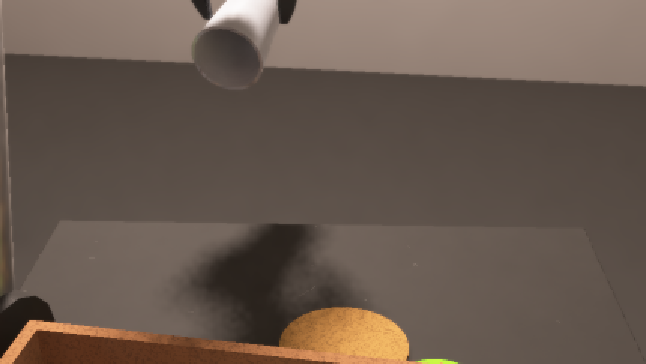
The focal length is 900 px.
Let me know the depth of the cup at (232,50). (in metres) 0.868 metres
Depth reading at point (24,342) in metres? 0.520 metres
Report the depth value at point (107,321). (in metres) 0.742 metres
